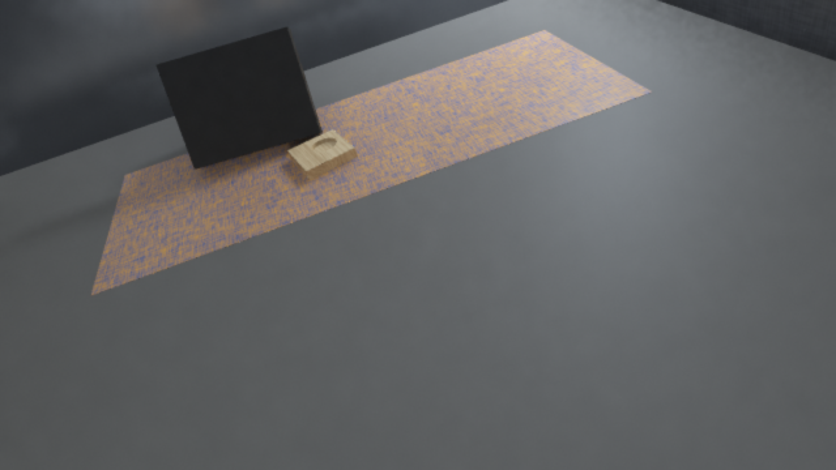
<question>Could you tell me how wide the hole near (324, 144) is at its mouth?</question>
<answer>28 millimetres.</answer>
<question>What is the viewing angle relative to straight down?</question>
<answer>52 degrees.</answer>
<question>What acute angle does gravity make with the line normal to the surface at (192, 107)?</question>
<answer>64 degrees.</answer>
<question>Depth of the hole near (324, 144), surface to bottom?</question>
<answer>5 millimetres.</answer>
